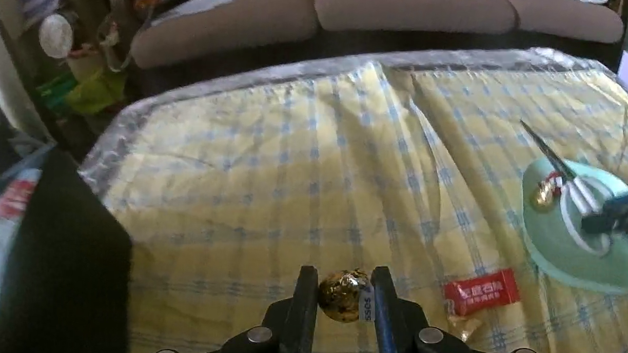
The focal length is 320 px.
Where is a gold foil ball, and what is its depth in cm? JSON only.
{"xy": [342, 295], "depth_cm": 11.6}
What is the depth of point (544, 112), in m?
0.321
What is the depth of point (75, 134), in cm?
99.4
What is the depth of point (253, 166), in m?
0.291
